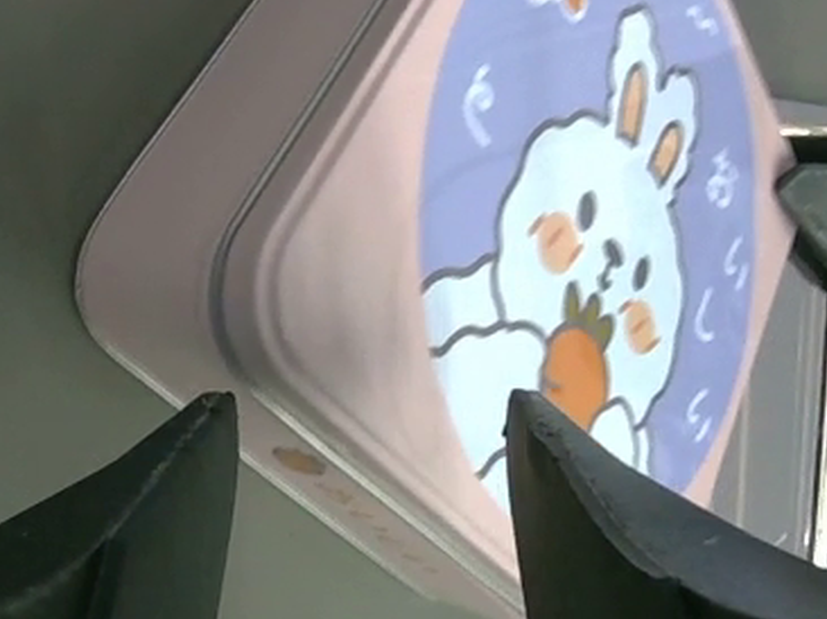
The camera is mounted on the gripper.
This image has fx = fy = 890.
Which direction, left or right, aligns the end effector with the box located at (x=466, y=172)?
A. right
B. left
A
How much farther forward along the gripper's pointing direction is the box located at (x=466, y=172) than the fingertips?
A. 0.026 meters
B. 0.050 meters
B
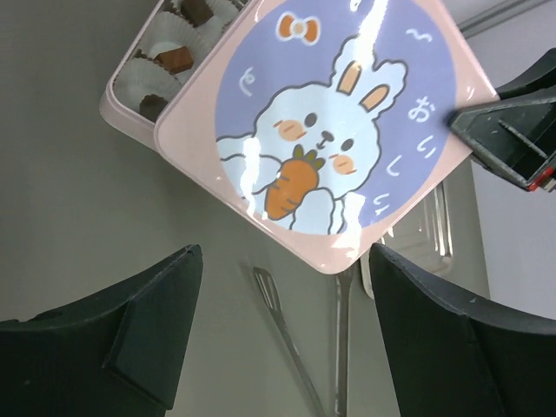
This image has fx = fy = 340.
Which direction, left or right, aligns the end effector with the dark brown chocolate located at (x=153, y=104)?
A. left
B. right
A
How much farther forward along the gripper's pointing direction is the dark brown chocolate located at (x=153, y=104) than the fingertips?
A. 0.134 meters
B. 0.209 meters
B
